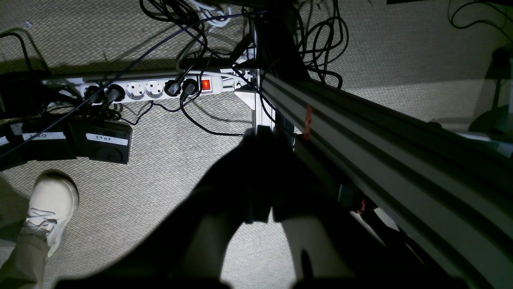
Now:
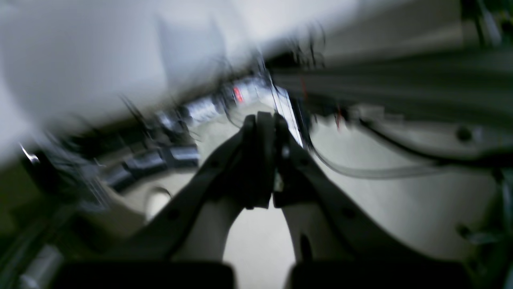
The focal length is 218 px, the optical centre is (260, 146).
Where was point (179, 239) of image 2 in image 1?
on the gripper
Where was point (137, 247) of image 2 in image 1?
on the gripper
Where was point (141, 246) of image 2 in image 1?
on the gripper
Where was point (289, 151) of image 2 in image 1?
on the gripper
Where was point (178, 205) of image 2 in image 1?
on the gripper
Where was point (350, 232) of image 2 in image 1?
on the gripper
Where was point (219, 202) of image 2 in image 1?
on the gripper
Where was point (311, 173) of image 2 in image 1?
on the gripper
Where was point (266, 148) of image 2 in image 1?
moved
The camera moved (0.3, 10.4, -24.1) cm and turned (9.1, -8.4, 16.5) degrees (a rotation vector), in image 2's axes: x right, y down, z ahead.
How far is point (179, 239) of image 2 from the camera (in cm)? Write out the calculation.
Same point in image 1: it moves with the camera, so can't triangulate
Depth by eye: about 5.4 cm
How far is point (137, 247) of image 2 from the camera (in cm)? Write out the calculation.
Same point in image 1: it moves with the camera, so can't triangulate
Depth by eye: about 5.2 cm
